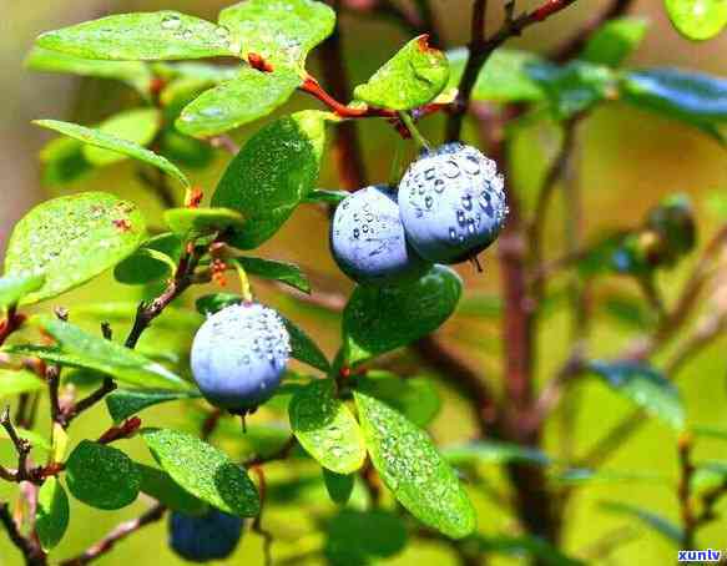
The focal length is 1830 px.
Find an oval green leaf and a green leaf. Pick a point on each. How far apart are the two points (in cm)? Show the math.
Oval green leaf: at (414, 469), depth ≈ 16.2 cm
Green leaf: at (141, 39), depth ≈ 15.7 cm
Difference across the image ≈ 4.4 cm
Depth difference = 16.2 - 15.7 = 0.5 cm
Straight-line distance = sqrt(difference across the image^2 + depth difference^2) = sqrt(4.4^2 + 0.5^2) = 4.4 cm
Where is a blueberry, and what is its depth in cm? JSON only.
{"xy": [452, 203], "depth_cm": 15.4}
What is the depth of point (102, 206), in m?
0.159
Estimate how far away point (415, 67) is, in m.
0.151
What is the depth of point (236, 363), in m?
0.153
